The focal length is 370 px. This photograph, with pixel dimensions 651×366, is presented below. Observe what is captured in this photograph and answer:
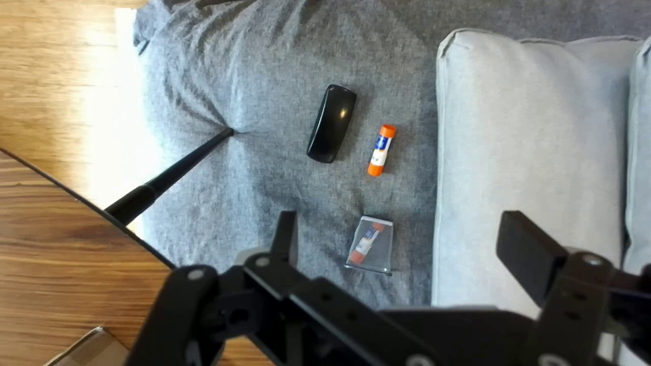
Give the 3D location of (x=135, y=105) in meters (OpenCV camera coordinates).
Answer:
(-0.440, -0.181, 0.853)

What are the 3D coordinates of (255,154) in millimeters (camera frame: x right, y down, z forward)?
(-157, -66, 804)

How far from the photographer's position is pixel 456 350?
83 millimetres

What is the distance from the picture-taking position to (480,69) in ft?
1.862

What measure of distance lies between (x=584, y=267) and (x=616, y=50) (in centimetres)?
64.9

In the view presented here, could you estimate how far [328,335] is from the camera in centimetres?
8.1

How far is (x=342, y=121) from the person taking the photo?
745mm

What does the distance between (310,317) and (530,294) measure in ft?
0.304

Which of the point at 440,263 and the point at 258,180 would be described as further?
the point at 258,180

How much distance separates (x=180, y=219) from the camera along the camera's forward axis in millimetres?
866

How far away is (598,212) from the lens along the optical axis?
564 mm

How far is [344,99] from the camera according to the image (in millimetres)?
733

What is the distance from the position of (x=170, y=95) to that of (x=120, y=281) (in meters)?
0.581

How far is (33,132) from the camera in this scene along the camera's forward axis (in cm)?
133.5

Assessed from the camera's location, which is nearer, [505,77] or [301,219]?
[505,77]

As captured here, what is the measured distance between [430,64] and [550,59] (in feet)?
0.688

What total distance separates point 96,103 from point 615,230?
4.833ft

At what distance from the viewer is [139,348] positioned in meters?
0.082

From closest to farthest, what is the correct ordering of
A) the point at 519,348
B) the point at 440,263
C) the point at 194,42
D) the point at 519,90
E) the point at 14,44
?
the point at 519,348
the point at 519,90
the point at 440,263
the point at 194,42
the point at 14,44

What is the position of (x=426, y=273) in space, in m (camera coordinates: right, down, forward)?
(0.209, 0.189, 0.795)

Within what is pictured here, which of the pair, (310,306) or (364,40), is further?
(364,40)

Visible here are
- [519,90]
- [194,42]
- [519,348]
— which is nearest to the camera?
[519,348]

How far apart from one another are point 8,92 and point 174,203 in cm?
96.5
